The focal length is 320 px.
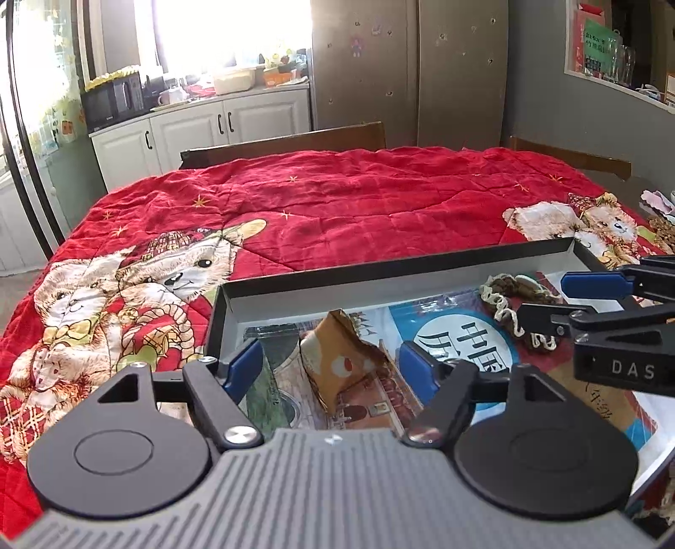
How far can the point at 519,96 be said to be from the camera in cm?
114.5

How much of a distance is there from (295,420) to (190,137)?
1736 mm

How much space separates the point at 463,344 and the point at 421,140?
130.3cm

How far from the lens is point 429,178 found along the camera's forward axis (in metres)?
0.432

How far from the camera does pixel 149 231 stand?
34.7 cm

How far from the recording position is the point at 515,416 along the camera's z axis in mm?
59

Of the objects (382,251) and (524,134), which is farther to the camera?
(524,134)

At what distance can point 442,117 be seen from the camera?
4.065ft

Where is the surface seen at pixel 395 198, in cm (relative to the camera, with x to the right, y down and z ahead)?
(7.6, -8.7, 37.9)

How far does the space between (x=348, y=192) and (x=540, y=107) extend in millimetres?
1271

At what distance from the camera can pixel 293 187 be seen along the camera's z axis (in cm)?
40.6

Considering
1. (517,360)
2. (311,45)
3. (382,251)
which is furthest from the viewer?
(311,45)

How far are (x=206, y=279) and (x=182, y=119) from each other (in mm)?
1580

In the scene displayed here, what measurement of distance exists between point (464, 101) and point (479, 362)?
1.391 m

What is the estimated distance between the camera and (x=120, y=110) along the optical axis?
1.324 m

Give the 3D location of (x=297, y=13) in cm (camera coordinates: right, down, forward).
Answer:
(-23.1, -158.1, 146.7)

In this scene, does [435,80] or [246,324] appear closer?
[246,324]

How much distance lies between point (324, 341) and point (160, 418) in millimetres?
104

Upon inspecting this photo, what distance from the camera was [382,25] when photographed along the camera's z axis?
984 mm

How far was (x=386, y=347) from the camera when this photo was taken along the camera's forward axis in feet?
0.663

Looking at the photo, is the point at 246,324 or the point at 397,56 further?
the point at 397,56

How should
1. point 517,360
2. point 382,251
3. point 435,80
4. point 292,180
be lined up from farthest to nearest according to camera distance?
point 435,80
point 292,180
point 382,251
point 517,360

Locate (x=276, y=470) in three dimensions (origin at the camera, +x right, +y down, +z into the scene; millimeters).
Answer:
(-11, 38, 50)
